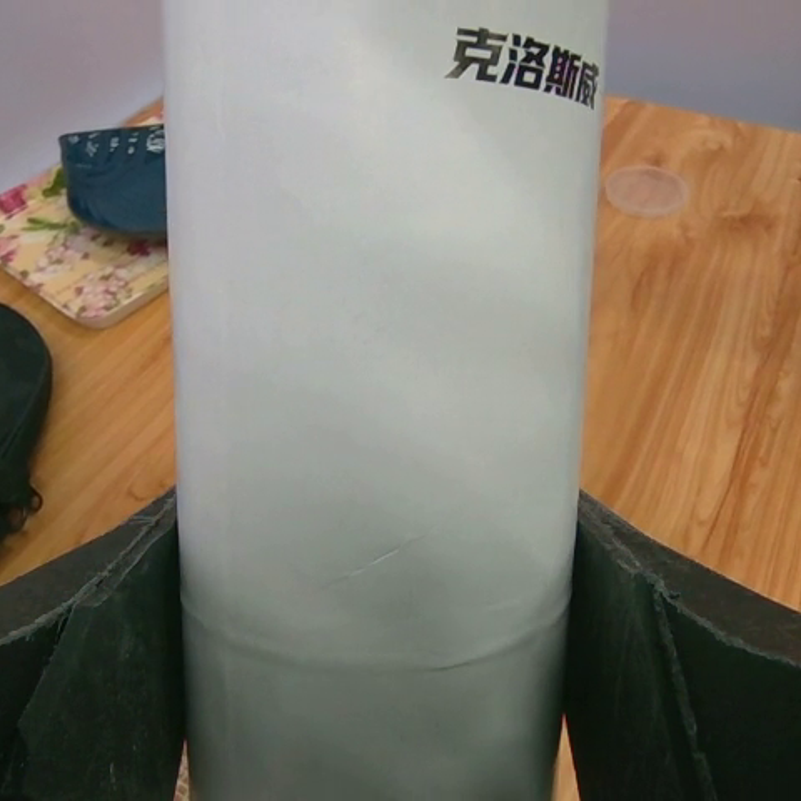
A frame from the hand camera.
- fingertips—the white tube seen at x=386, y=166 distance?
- About 8 centimeters.
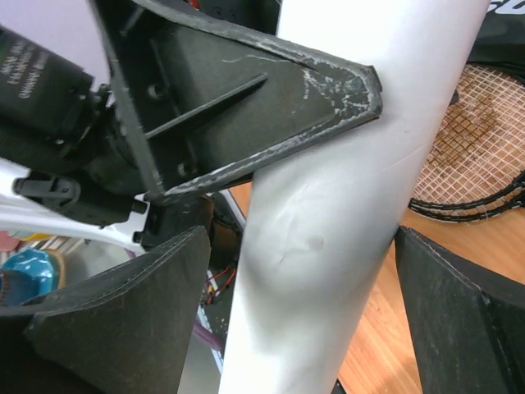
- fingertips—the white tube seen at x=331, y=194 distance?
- About 4 centimeters.
